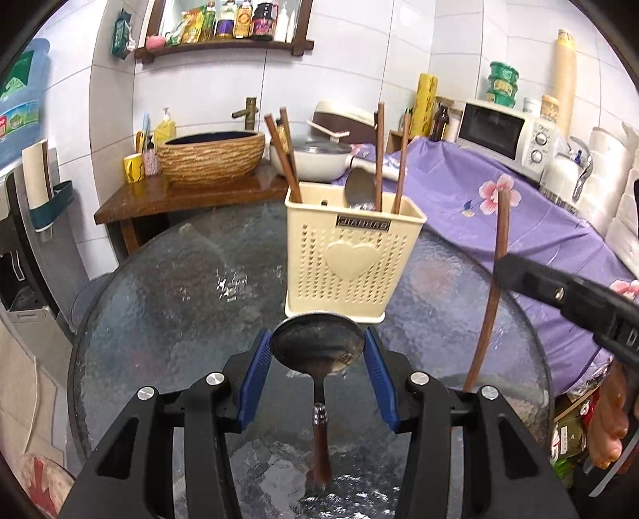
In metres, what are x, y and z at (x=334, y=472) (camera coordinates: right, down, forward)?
(0.014, 0.183, 0.163)

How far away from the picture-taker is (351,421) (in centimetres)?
20.9

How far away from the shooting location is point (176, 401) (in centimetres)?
6.6

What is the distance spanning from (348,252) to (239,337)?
0.537ft

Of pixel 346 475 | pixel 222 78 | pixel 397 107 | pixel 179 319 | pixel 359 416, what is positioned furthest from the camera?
pixel 397 107

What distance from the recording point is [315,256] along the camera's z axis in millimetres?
252

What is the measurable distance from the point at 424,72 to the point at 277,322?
151.0 centimetres

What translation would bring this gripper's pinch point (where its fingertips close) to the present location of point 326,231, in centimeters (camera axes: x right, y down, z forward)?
(0.7, -7.1, 10.4)

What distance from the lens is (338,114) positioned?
0.815 meters

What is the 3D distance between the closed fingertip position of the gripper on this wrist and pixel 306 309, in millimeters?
177

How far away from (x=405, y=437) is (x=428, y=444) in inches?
7.98

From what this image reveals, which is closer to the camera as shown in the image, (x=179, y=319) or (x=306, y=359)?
(x=306, y=359)

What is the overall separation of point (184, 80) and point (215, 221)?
79.2 centimetres

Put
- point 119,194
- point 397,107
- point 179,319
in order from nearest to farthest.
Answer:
1. point 179,319
2. point 119,194
3. point 397,107

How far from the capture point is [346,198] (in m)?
0.276

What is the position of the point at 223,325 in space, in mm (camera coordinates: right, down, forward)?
(-122, 72, 288)

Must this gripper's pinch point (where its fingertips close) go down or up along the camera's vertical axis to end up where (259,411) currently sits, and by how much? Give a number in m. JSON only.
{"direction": "down", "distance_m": 0.106}

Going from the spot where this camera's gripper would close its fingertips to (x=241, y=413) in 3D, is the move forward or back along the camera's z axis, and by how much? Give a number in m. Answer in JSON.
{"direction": "back", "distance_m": 0.065}

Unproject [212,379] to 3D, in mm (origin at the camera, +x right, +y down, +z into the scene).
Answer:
(-37, 39, 74)

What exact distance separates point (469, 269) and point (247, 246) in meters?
0.467

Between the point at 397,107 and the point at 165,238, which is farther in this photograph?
the point at 397,107

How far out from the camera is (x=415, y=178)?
0.805 m

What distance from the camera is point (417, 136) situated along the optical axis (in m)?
0.978

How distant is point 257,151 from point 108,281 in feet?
1.935

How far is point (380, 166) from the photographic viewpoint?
0.855ft

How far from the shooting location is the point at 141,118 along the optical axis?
0.702 meters

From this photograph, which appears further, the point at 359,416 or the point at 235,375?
the point at 359,416
